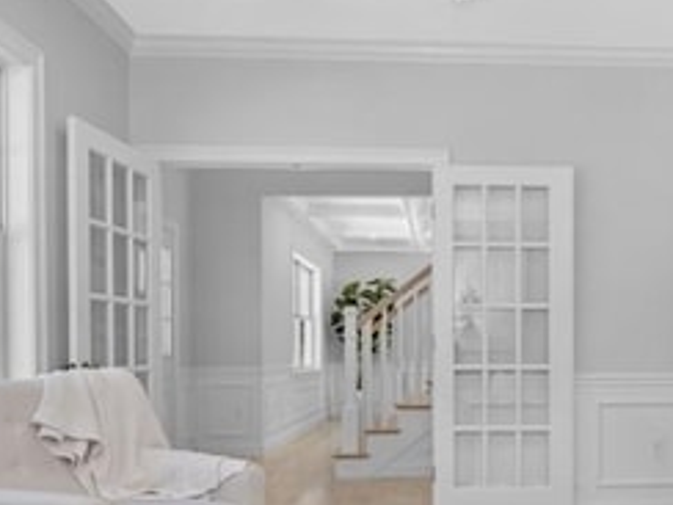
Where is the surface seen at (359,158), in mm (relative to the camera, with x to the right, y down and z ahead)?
(162, -483, 4228)

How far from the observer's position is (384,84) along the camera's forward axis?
4260mm

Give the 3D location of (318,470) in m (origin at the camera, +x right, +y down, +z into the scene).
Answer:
(-0.11, 1.70, 5.87)

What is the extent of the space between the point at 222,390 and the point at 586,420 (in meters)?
3.61

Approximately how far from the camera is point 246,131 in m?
4.33

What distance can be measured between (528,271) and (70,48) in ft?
7.84

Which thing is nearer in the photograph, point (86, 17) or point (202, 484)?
point (202, 484)

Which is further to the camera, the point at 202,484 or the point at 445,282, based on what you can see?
the point at 445,282

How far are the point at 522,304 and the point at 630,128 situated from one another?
1.14 metres

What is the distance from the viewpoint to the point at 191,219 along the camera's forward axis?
6.90 meters

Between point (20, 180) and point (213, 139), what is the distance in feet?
3.66

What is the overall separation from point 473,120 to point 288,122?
3.23ft

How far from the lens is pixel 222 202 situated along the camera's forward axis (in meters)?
6.91

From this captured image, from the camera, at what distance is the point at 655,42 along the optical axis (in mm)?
3955

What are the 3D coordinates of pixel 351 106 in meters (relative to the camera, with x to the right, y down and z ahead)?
(0.12, -0.76, 4.27)

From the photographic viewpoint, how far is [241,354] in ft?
22.1

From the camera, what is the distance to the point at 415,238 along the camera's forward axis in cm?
1019

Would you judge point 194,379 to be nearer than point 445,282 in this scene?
No

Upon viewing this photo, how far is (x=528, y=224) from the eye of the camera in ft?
13.1

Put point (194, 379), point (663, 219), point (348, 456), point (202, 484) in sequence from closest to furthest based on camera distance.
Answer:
1. point (202, 484)
2. point (663, 219)
3. point (348, 456)
4. point (194, 379)

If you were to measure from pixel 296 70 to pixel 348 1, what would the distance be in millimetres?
623

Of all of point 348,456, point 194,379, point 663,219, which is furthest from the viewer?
point 194,379

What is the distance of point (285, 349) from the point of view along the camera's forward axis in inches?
302
